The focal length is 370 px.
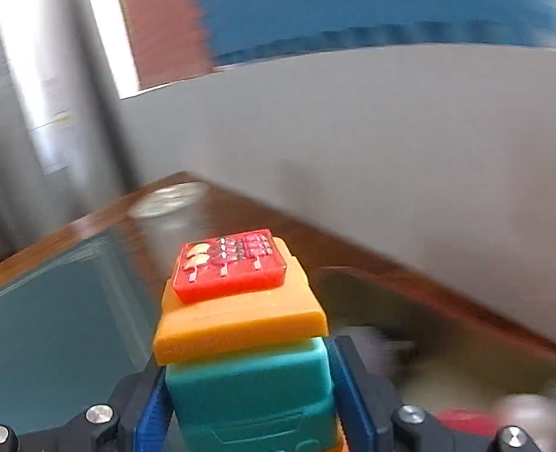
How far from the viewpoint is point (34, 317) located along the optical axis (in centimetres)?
46.8

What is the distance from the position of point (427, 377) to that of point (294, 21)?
453 mm

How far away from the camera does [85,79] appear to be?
51.45 inches

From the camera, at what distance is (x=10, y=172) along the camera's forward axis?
1274 millimetres

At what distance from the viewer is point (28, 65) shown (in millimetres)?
1048

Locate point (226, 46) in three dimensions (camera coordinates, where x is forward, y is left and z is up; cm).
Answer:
(60.7, 8.9, 32.6)

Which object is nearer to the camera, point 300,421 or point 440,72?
point 300,421

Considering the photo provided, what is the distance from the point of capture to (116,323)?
0.42 m

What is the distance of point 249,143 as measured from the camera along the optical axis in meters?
0.63

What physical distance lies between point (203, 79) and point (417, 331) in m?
0.60

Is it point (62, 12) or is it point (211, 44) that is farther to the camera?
point (62, 12)

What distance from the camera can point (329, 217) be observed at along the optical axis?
0.53 m

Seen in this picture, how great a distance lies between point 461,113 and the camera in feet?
0.96

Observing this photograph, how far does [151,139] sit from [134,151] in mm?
298

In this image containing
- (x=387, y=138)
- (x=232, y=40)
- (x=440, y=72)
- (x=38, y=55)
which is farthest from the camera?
(x=38, y=55)

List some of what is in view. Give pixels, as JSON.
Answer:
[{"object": "wooden container", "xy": [470, 360]}]

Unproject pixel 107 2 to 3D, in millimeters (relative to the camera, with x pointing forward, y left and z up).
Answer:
(999, 570, 784)

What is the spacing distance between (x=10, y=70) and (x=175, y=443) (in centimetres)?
140.2
